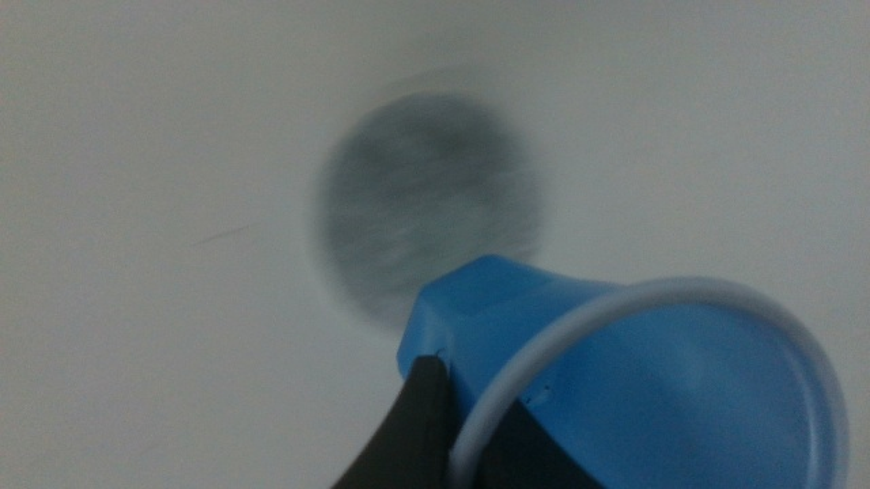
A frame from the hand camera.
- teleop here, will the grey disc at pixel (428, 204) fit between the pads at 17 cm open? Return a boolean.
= true
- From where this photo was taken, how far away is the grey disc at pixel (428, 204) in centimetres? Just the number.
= 22.3
